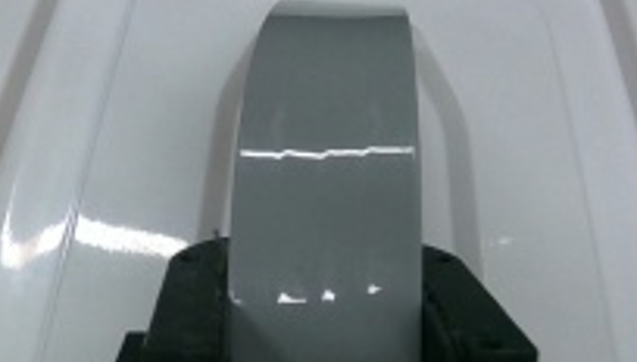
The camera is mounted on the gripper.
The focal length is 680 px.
Query: Distance of pixel column 373, row 335 from the lens, in inches? Round it. Leave out the unit.
Result: 3
Query: What is the distance between the camera and pixel column 385, row 332, in inches? Round it. Leave out the unit.
Result: 4
Query: For this image, is pixel column 263, row 226 less than 2.4in away from the camera? Yes or no?
Result: No.
